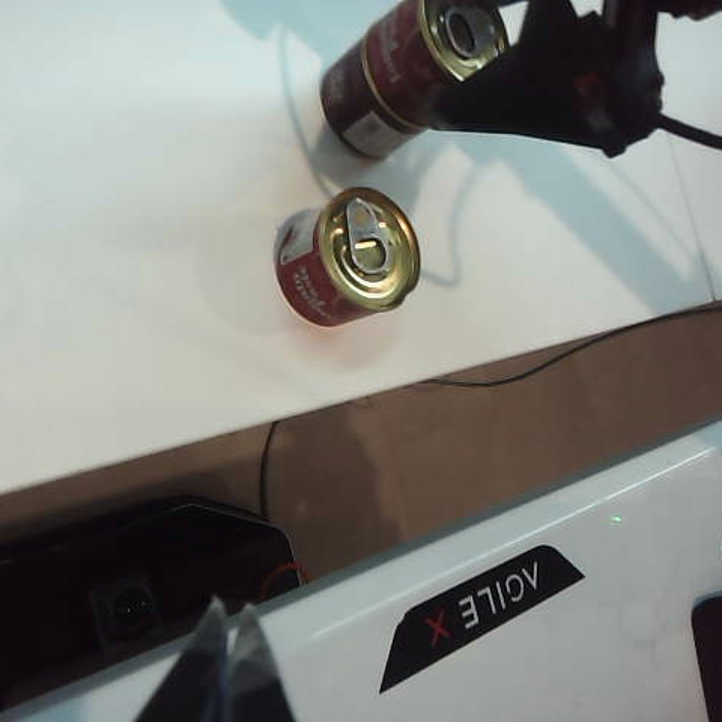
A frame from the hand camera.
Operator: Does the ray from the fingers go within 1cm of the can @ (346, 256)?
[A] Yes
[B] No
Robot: [B]
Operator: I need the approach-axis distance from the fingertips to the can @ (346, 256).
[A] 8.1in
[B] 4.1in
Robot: [A]
